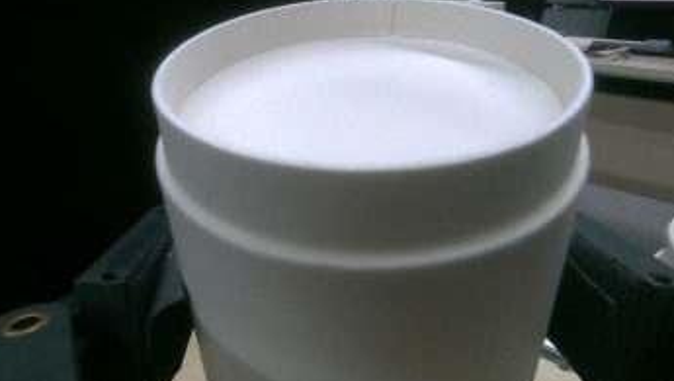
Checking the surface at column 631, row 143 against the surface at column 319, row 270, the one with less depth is the surface at column 319, row 270.
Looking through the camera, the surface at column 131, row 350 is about 6.6 cm away.
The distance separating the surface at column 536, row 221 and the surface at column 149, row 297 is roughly 6.0 cm.
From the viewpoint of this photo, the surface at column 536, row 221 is 5.4 cm away.
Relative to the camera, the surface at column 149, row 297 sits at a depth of 7.0 cm.
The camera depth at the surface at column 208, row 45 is 7.7 cm.
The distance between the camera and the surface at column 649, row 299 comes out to 6.6 cm.
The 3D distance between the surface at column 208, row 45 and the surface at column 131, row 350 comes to 5.4 cm.
